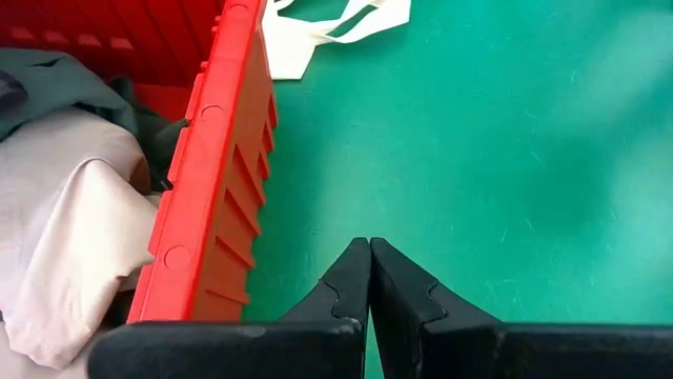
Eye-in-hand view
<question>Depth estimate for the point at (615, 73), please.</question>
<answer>38.7 centimeters</answer>
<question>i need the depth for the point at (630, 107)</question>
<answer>37.0 centimeters</answer>
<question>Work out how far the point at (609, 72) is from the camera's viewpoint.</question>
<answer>38.8 centimeters</answer>
